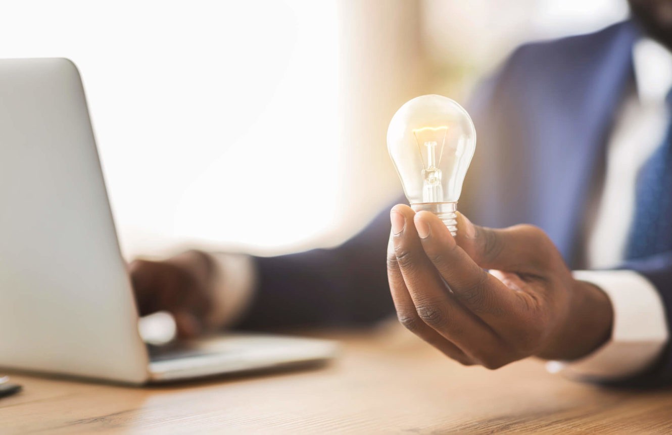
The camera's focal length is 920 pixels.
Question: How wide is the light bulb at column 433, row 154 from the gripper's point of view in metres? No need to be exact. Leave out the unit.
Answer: 0.06

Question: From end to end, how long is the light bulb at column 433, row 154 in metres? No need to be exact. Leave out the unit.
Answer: 0.09

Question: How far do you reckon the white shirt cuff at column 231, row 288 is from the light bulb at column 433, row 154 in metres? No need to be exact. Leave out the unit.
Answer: 0.52

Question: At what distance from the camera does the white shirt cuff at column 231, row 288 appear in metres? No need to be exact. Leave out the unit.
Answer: 1.08

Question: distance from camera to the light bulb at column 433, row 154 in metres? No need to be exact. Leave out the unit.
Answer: 0.61

